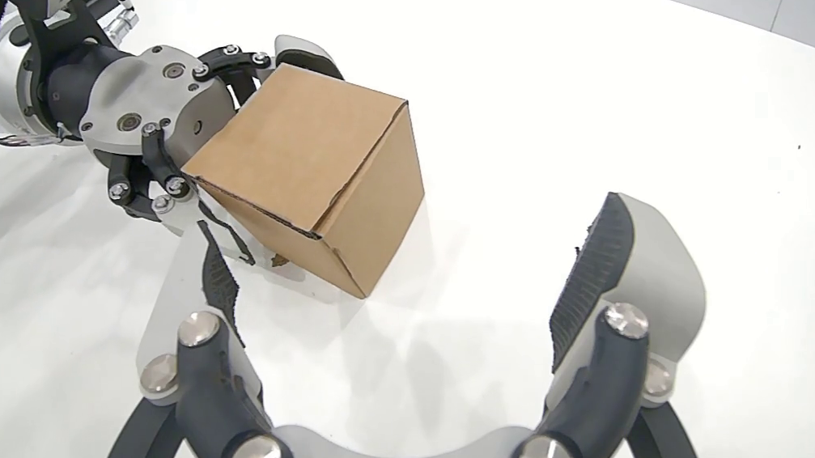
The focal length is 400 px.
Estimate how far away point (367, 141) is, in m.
0.179
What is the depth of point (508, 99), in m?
0.289
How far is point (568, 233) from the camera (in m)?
0.230
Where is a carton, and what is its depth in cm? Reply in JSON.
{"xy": [319, 170], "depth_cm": 17.4}
